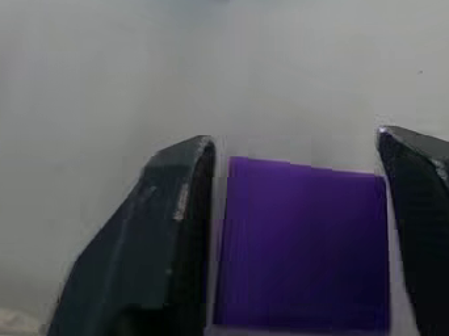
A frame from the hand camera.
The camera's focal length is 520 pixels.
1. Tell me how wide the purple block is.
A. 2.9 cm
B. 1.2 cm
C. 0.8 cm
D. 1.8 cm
A
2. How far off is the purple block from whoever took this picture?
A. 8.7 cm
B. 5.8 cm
A
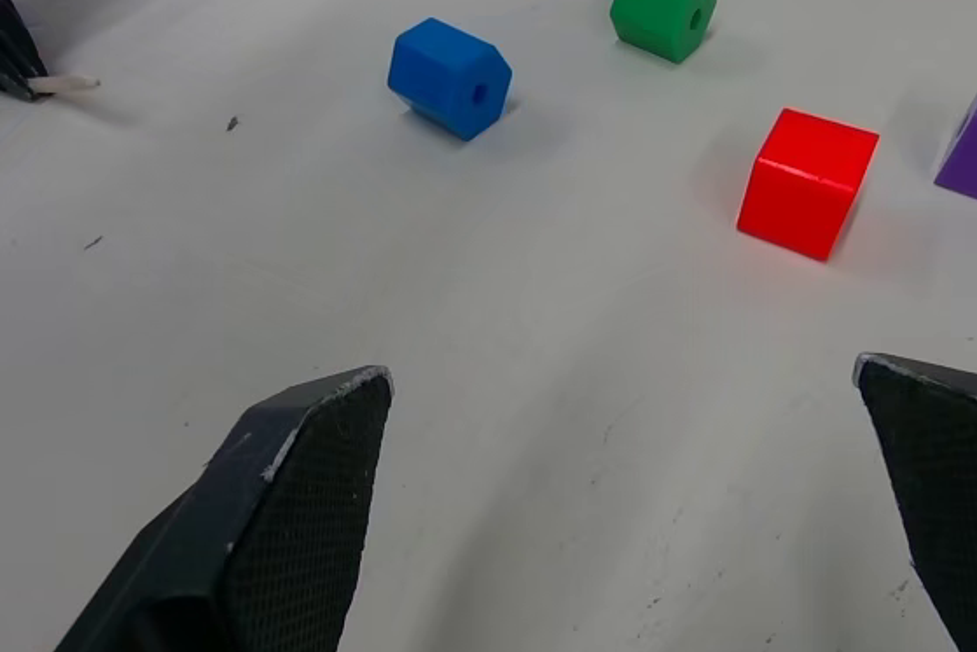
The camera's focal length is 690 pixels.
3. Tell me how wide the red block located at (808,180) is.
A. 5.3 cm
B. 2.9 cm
B
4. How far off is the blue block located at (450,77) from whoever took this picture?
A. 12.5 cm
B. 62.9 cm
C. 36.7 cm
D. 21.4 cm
D
